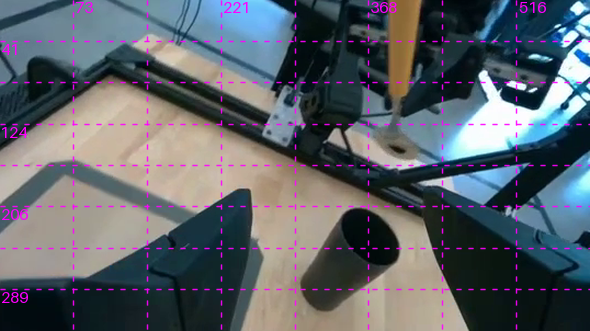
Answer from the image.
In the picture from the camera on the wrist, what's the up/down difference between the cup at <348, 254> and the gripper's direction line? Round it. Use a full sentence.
In the gripper frame, the vertical correction needed to align with the cup at <348, 254> is 19 centimetres down.
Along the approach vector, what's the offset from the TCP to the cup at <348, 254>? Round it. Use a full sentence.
The approach depth from the fingertips to the cup at <348, 254> is about 21 centimetres.
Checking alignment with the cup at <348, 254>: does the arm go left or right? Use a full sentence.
To center on the cup at <348, 254>, the arm must translate right.
